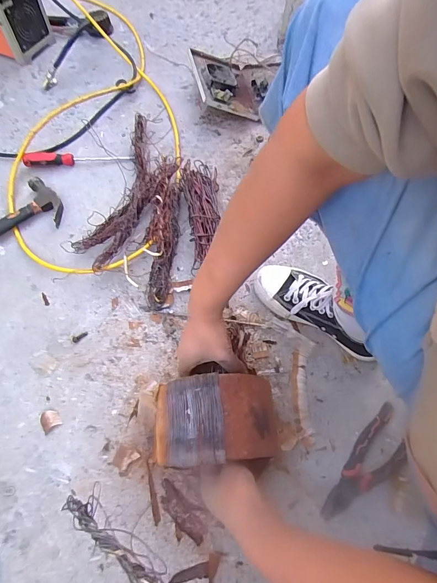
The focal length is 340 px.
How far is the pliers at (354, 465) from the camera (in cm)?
51.5
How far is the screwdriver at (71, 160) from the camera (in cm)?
78.1
